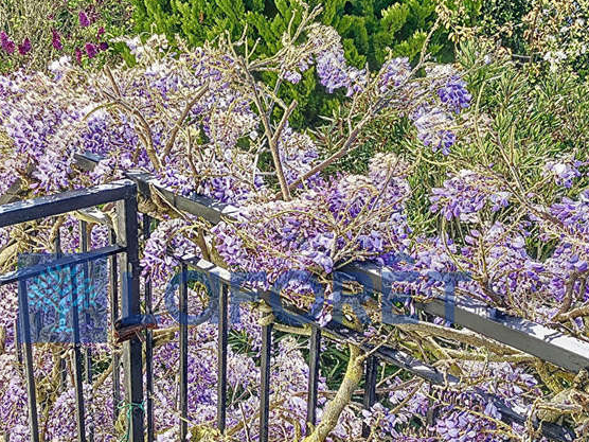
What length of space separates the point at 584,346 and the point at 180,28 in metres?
5.49

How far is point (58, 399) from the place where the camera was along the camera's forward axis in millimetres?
2975

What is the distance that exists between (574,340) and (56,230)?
1467 millimetres

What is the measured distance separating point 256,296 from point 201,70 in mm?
893

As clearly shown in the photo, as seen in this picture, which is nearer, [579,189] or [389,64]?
[389,64]

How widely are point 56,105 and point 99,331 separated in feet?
2.33

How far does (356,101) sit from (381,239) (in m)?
0.56

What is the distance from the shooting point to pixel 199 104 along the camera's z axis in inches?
104

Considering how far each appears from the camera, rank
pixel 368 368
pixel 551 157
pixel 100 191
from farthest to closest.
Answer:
pixel 551 157
pixel 100 191
pixel 368 368

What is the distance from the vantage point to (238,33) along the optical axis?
640cm

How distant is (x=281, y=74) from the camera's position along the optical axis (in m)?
2.41

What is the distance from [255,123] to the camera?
273cm

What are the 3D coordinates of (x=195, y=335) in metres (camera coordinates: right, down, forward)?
(-0.32, 0.37, 2.91)

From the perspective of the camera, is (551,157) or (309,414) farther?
(551,157)

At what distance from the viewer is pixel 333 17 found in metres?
5.96

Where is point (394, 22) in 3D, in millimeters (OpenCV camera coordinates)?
(666, -1321, 6251)

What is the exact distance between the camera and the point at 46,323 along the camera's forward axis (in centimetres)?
276

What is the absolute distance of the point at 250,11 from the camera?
6.35m

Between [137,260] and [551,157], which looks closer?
[137,260]

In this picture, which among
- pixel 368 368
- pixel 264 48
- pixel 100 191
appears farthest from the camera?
pixel 264 48

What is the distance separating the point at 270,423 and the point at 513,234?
108cm

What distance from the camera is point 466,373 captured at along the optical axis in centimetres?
167

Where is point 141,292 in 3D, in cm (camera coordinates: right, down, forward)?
(-43, 20, 251)
